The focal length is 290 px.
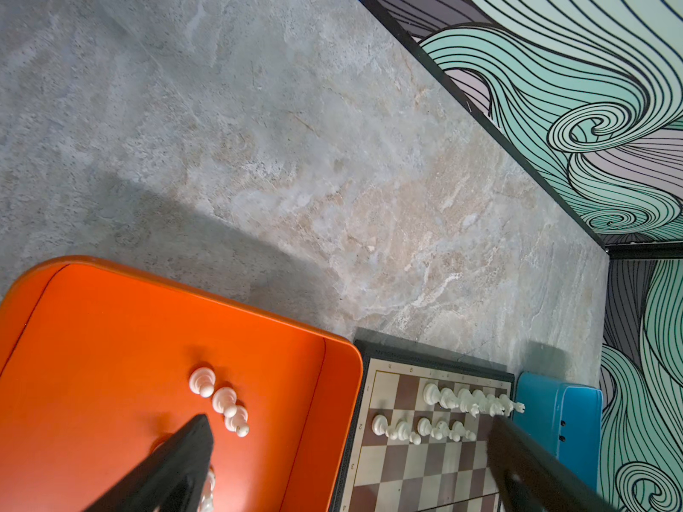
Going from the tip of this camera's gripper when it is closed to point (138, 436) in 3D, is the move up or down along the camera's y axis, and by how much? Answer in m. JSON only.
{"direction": "down", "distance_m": 0.051}

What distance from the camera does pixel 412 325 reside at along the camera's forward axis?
12.40 inches

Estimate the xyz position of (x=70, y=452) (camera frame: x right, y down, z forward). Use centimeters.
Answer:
(-15.1, 10.2, 16.1)

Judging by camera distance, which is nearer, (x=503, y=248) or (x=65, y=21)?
(x=65, y=21)

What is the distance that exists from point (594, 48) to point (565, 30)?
0.145 ft

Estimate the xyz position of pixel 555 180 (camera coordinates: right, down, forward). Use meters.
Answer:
(0.414, -0.135, 0.548)

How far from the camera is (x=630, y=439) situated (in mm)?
632

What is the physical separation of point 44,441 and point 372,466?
23.2 centimetres

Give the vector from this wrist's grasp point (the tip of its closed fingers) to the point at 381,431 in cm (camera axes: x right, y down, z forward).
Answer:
(3.5, 9.6, 16.4)

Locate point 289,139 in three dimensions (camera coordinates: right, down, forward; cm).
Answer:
(-4.3, -9.0, 24.3)

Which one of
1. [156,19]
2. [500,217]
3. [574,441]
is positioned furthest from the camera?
[574,441]

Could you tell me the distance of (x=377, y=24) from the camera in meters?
0.300

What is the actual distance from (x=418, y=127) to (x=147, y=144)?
10.33 inches

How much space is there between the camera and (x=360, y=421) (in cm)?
25.3

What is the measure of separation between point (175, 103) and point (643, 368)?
99.1 centimetres

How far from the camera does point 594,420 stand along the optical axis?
481 millimetres

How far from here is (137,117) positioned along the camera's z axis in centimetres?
18.7

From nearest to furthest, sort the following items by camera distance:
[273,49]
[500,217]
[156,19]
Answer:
[156,19] < [273,49] < [500,217]

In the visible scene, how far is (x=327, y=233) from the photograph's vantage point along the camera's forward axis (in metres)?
0.260

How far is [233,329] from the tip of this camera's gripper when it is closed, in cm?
14.2

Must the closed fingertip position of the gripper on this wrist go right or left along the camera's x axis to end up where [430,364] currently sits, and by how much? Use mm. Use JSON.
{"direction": "right", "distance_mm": 95}

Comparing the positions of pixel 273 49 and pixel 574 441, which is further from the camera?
pixel 574 441

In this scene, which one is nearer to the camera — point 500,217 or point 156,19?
point 156,19

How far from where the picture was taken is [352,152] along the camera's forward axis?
277 millimetres

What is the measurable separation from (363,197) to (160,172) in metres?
0.166

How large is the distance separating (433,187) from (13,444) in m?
0.377

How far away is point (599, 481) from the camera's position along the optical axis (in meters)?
0.647
